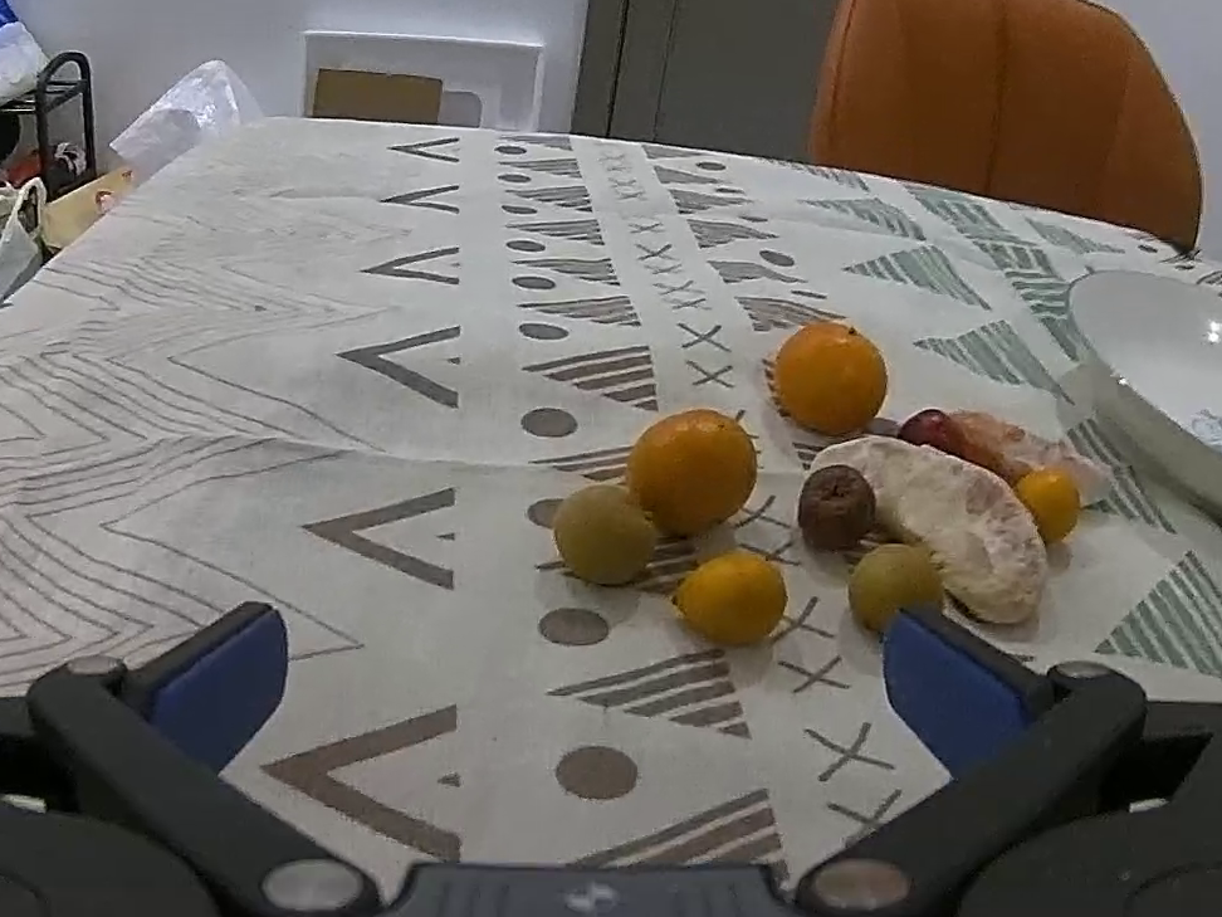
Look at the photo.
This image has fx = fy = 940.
**Which side edge of the frame is the rack at (69, 81) farthest from: right or left?
a) left b) right**
b

**Of two statements, 'the small orange fruit at (831, 381) is left of the centre' and 'the small orange fruit at (831, 381) is right of the centre', which is true, the second or the first?
a) the second b) the first**
a

**Is the left half of the image free of the small orange fruit at (831, 381)?
a) yes b) no**
a

